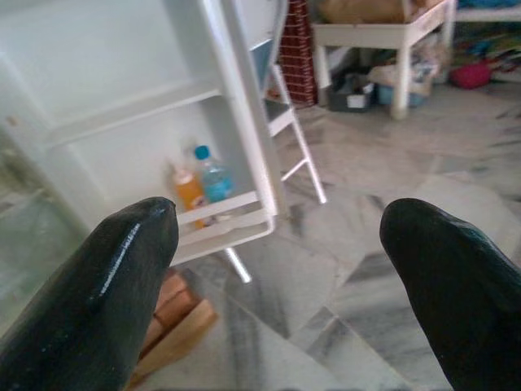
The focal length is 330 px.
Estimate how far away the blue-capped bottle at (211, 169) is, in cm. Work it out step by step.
Physical span ≈ 11.4 cm
Endpoints: (204, 145), (222, 200)
Apparent span = √((222 - 204)² + (200 - 145)²) = 58 px
Distance from the camera = focal length · physical span / apparent span = 330 · 11.4 / 58 = 64.9 cm
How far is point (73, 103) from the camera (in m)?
0.546
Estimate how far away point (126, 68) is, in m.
0.530
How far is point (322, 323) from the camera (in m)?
0.847
